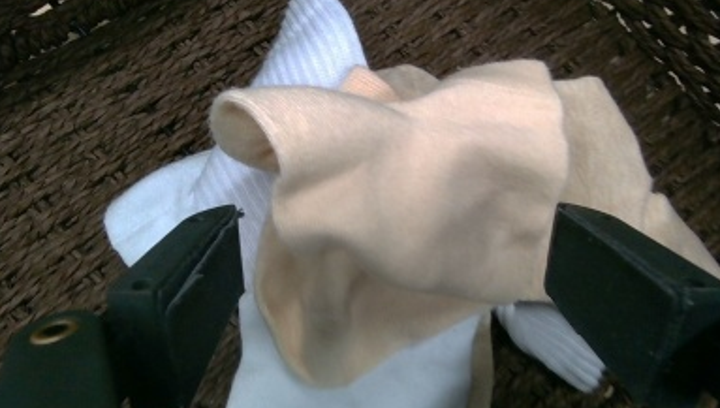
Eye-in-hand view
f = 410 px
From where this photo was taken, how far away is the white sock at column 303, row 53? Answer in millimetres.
About 129 mm.
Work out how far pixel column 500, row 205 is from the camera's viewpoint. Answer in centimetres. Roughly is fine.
About 11 cm.
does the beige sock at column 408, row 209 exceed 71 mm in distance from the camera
Yes.
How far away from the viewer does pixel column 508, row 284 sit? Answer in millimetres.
About 120 mm.
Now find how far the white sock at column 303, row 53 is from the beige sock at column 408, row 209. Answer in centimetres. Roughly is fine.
About 7 cm.
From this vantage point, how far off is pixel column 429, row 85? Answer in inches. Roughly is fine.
About 6 in.
